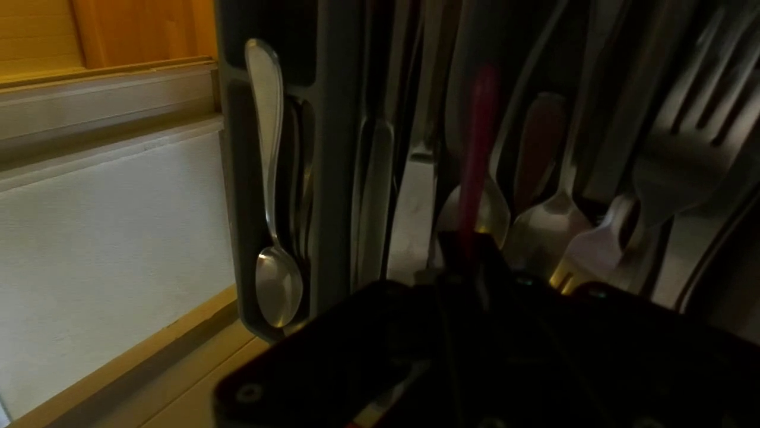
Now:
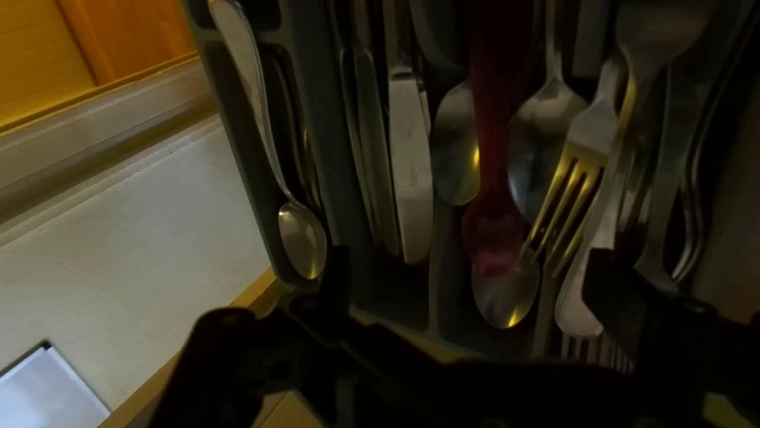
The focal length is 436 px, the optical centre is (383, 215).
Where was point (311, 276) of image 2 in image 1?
[277, 324]
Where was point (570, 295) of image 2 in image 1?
hidden
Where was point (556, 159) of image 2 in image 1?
[551, 267]
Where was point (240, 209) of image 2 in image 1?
[203, 220]
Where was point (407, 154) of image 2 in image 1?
[406, 228]
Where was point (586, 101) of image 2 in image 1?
[591, 223]
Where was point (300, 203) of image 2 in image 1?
[284, 249]
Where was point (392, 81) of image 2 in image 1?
[410, 160]
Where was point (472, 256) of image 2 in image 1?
hidden
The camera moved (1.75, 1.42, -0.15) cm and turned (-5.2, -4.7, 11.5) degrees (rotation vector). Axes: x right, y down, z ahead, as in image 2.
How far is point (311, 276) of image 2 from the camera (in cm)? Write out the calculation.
Same point in image 1: (277, 324)
Lens distortion: small
Corrected for the turn = (277, 324) rotated by (5.2, 4.7, -11.5) degrees = (335, 296)
Parallax in x = 335 - 311 = 24 px
Pixels from centre = 335 - 383 = -48 px
Depth = (focal length * move right - pixels from centre * move ahead) / parallax = (436 * 1.75 - (-48) * (-0.15)) / 24 = (763 - 7.2) / 24 = 755.8 / 24 = 31.5 cm
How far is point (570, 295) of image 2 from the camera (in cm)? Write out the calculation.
Same point in image 1: hidden, so can't triangulate
Depth ~ 20.7 cm
